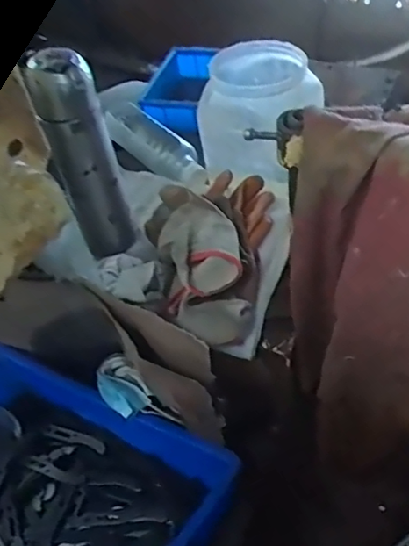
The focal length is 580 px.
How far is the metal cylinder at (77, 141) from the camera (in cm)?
62.7
